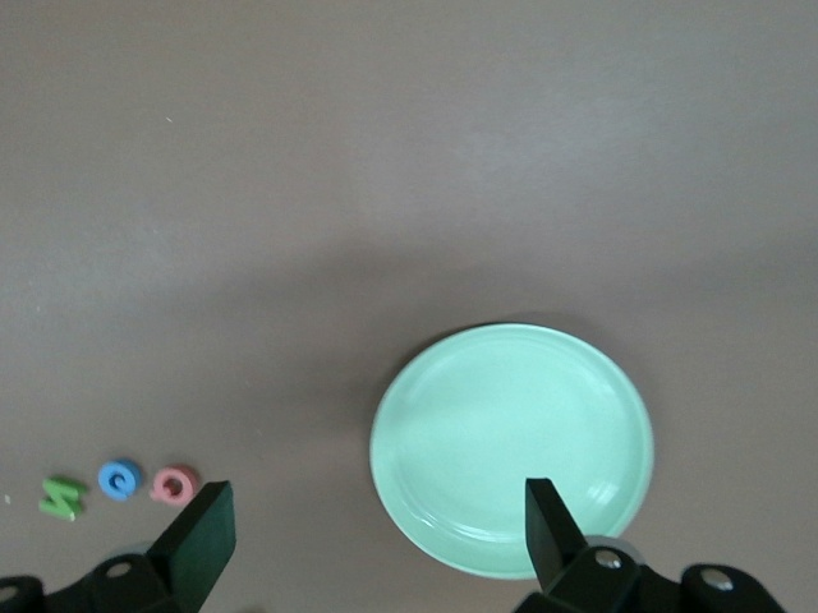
Input: If you had to nudge the red letter located at <173, 483> into the gripper's reach, which direction, left or right, in the camera frame would you nudge it?
Output: Right.
Input: If I push the green letter located at <61, 497> from its right side, will it move away from the centre or toward the centre of the photo?
Output: Away from the centre.
